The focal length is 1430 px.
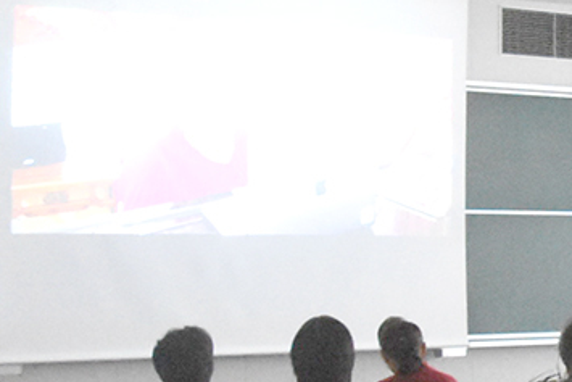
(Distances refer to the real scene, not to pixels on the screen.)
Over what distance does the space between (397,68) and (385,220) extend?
1026mm

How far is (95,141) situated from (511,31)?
334 centimetres

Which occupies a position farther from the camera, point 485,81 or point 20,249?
point 485,81

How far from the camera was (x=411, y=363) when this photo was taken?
5.73m

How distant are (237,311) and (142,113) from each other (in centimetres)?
141

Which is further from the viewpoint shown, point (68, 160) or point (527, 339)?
point (527, 339)

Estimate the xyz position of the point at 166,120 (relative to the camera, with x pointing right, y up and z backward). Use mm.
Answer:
(-736, 439, -8914)

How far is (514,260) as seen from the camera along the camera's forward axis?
412 inches

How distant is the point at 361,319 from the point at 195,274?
126 centimetres

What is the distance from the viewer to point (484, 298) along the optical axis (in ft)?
33.8

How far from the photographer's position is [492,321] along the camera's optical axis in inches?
406

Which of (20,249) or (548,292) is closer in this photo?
(20,249)

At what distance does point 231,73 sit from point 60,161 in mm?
1262

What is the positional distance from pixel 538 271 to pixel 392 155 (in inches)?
67.4

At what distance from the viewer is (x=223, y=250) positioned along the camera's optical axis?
29.9 ft

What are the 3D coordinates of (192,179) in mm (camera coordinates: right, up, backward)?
(-582, 71, -9007)

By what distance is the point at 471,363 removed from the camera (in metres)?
10.3

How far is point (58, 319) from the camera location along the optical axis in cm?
859

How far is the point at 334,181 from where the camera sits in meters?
9.46

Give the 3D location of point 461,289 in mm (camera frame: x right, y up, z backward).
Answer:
(1226, -688, -9968)

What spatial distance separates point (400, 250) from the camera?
383 inches
